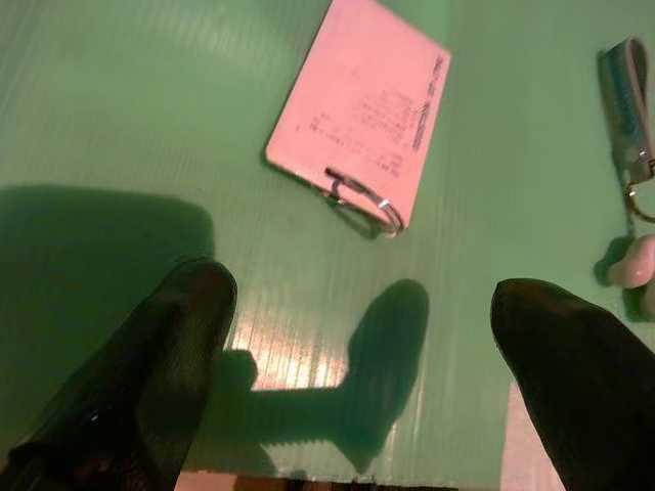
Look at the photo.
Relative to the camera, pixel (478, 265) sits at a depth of fifteen centimetres.
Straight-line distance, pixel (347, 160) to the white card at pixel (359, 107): two centimetres.
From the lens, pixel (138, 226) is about eleven centimetres away.
